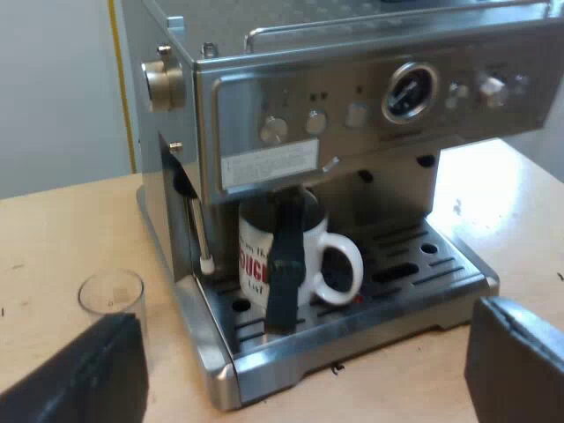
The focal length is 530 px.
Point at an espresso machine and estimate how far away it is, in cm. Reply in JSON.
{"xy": [337, 99], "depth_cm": 34.6}
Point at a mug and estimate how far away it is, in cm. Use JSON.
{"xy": [257, 211], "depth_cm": 47.1}
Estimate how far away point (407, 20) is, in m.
0.35
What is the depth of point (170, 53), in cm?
33.6
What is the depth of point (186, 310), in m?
0.51
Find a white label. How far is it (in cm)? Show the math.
Position in the image: (269, 163)
Edges: (222, 173), (317, 153)
Span in pixels = sqrt((317 - 222)^2 + (173 - 153)^2) = 97 px
Actual span ≈ 6.8 cm
Depth = focal length * actual span / span in pixels = 530 * 6.8 / 97 = 37.2 cm
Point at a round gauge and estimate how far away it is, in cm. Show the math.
Position in the image: (411, 92)
Edges: (398, 123), (423, 63)
Span in pixels = sqrt((423 - 398)^2 + (123 - 63)^2) = 65 px
Actual span ≈ 4.4 cm
Depth = focal length * actual span / span in pixels = 530 * 4.4 / 65 = 35.9 cm
